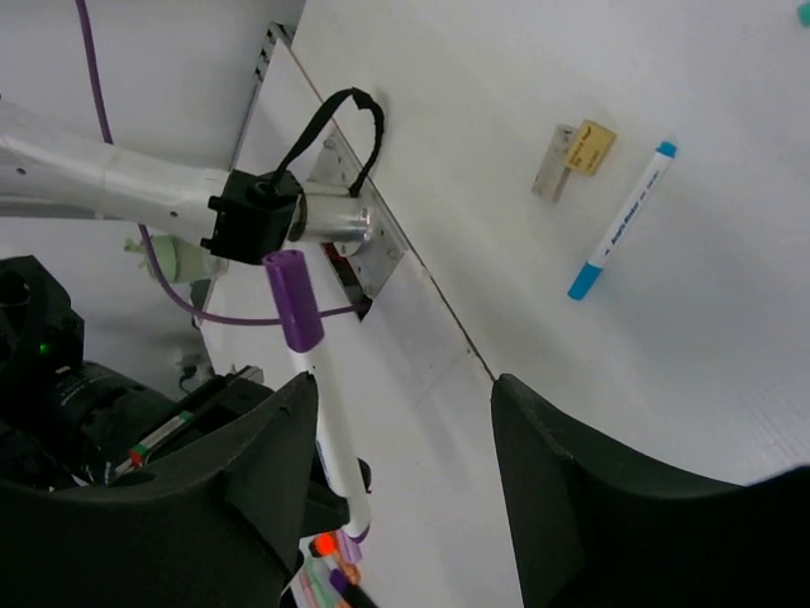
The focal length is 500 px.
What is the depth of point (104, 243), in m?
0.925
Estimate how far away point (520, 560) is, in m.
0.113
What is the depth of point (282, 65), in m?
0.679
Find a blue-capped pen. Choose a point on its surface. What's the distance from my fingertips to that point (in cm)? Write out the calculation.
Where the fingertips would meet: pixel (404, 382), depth ≈ 14.9 cm
Blue-capped pen: pixel (620, 222), depth ≈ 34.0 cm
Ahead = object depth - fingertip depth = 34.0 - 14.9 = 19.1 cm
Right of the fingertips ≈ 14.4 cm
Down from the fingertips ≈ -8.2 cm
Straight-line distance = √(ahead² + right² + down²) = √(19.1² + 14.4² + (-8.2)²) = 25.3 cm
